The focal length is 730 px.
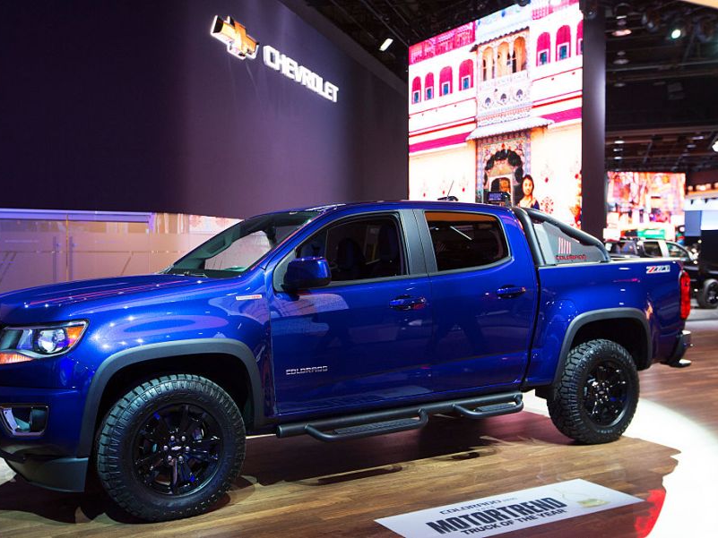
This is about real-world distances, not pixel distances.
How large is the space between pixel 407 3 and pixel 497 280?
45.6ft

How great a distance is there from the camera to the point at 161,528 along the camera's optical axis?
350cm

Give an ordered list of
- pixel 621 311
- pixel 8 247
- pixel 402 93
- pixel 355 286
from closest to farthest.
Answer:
pixel 355 286
pixel 621 311
pixel 8 247
pixel 402 93

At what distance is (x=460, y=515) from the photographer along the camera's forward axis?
3.67 m

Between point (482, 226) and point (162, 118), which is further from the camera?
point (162, 118)

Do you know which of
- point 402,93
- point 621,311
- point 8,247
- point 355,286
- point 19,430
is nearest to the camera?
point 19,430

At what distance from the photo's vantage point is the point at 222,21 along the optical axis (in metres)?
11.7

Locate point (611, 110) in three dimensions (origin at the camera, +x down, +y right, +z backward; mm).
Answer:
(-5547, 8834, -25550)

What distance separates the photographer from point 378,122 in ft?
63.0

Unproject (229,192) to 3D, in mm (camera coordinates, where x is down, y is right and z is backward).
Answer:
(-1303, -2197, -12259)

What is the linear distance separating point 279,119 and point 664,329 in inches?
390

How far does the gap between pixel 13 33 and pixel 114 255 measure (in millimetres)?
3200

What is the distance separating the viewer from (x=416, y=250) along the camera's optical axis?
4361mm

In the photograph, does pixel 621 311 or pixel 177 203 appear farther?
pixel 177 203

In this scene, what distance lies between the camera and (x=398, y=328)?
162 inches

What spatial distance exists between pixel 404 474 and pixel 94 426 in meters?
1.89

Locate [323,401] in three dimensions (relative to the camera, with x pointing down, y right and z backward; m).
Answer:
(0.72, -0.19, -3.93)

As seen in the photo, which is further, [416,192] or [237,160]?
[416,192]

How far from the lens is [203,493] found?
3.62 meters

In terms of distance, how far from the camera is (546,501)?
12.8ft

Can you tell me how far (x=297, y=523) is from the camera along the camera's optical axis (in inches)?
142

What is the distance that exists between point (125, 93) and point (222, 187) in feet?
7.68

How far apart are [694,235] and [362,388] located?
111ft
